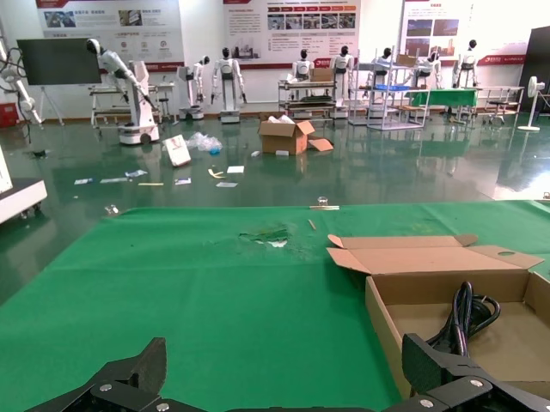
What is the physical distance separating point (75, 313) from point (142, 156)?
3963 millimetres

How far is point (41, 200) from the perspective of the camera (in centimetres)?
269.4

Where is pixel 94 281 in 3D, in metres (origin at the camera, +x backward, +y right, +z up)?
(-0.537, -0.286, -0.123)

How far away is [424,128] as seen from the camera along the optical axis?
17.061ft

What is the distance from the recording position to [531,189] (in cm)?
291.6

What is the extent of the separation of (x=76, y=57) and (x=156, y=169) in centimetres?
277.0

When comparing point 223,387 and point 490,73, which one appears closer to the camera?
point 223,387

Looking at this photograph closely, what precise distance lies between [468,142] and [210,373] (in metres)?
4.988

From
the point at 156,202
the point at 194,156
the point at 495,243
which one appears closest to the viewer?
the point at 495,243

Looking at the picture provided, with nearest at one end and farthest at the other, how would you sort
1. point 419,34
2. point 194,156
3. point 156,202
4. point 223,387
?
point 223,387 → point 156,202 → point 194,156 → point 419,34

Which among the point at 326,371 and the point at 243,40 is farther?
the point at 243,40

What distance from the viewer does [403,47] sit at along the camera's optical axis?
5466 mm

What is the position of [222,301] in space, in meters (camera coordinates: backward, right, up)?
(-0.485, -0.073, -0.140)

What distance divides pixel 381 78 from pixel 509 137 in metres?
1.959

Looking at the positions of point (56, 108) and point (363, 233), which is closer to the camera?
point (363, 233)

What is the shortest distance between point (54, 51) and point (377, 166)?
4.930 meters

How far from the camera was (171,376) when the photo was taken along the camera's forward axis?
14.41 inches

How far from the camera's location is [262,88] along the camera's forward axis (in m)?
5.759

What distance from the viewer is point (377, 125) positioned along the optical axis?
17.252ft

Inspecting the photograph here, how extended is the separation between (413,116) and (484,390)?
19.797 feet

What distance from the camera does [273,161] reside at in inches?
152.18

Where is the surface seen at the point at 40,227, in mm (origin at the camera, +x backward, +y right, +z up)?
(-2407, -1672, -164)

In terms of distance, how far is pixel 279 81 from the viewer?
5.573 meters
